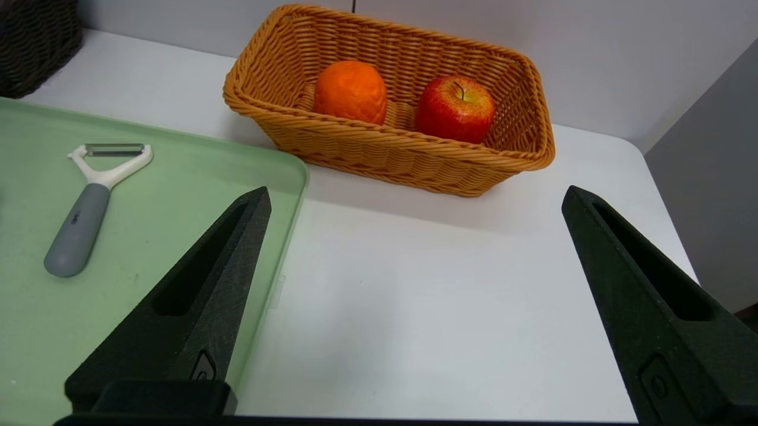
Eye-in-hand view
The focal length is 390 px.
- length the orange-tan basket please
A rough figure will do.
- About 11 inches.
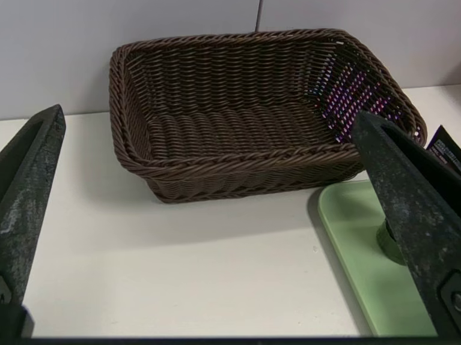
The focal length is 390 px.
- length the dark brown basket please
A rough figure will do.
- About 12 inches.
